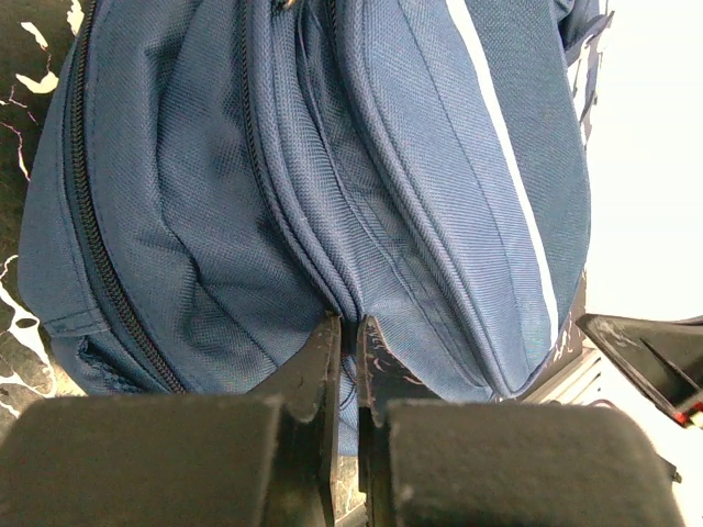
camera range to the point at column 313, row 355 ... 10.1 cm.
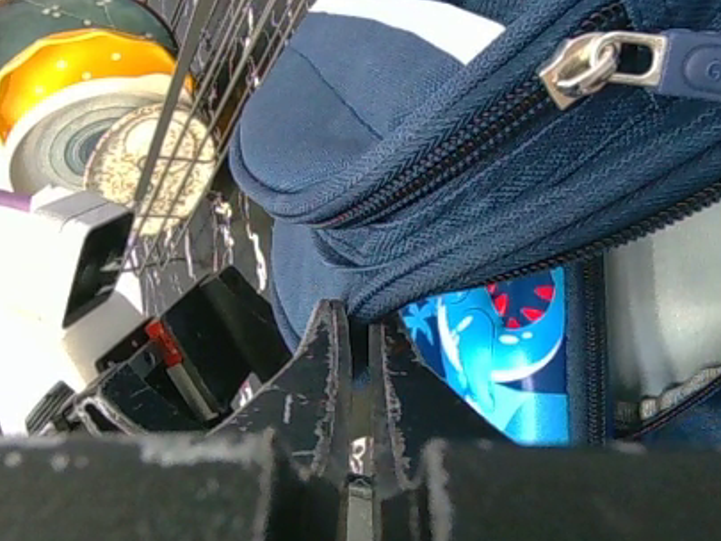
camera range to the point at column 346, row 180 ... 12.5 cm.
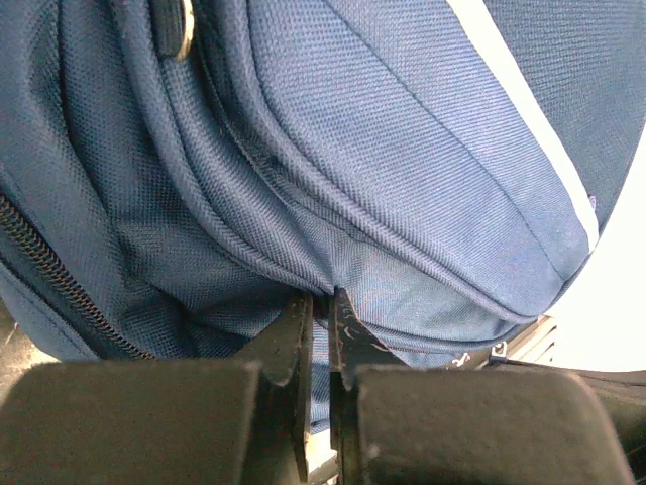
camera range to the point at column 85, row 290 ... 10.4 cm.
